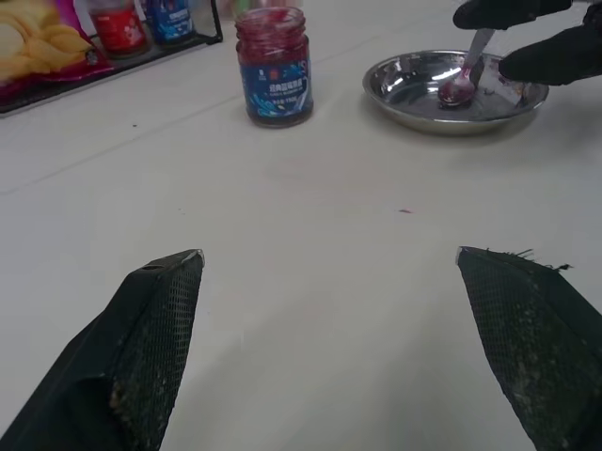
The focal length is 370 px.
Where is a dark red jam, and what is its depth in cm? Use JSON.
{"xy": [273, 47], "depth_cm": 27.6}
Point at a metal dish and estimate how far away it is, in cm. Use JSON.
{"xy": [402, 84], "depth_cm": 34.8}
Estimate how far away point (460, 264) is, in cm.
10.2
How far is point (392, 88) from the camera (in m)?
0.344
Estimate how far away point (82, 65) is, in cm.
43.1
